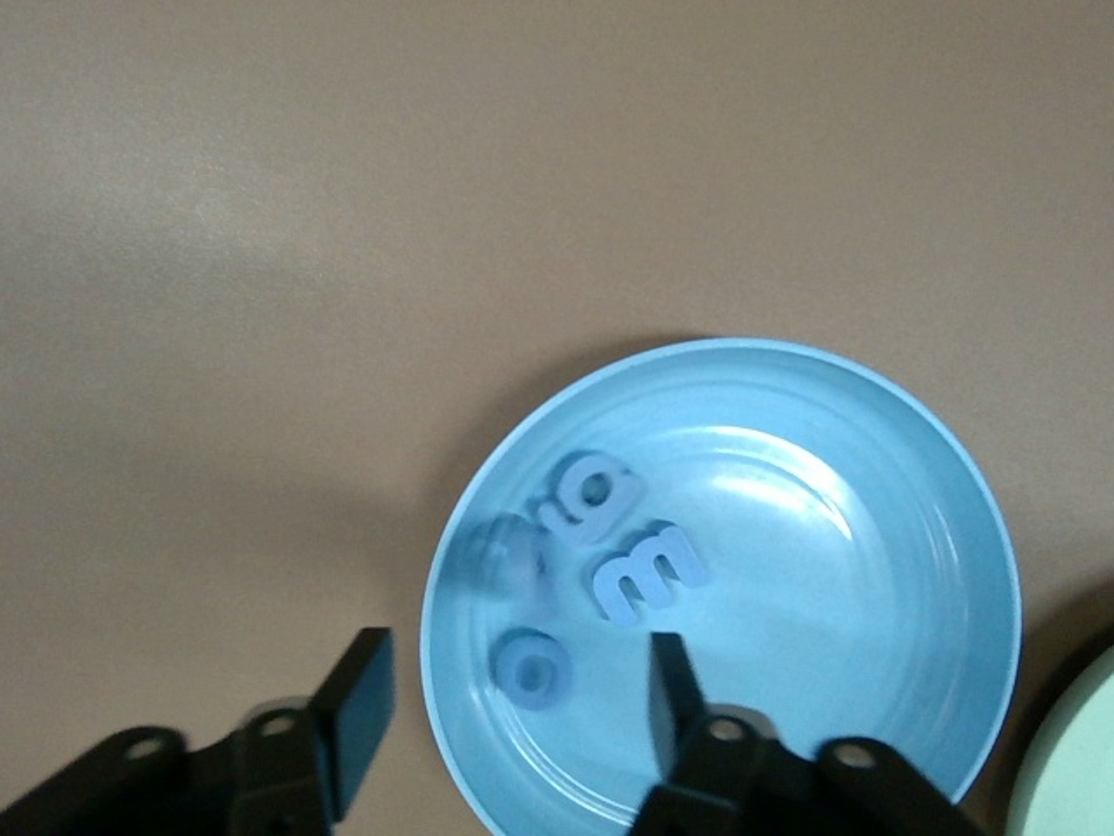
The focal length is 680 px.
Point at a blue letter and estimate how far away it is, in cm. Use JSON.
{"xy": [510, 554], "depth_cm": 22.4}
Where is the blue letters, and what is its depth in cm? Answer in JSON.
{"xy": [601, 568], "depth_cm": 22.3}
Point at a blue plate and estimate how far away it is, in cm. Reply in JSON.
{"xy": [905, 453], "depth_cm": 22.2}
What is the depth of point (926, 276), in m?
0.234
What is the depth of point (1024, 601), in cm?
24.7
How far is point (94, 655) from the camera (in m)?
0.230
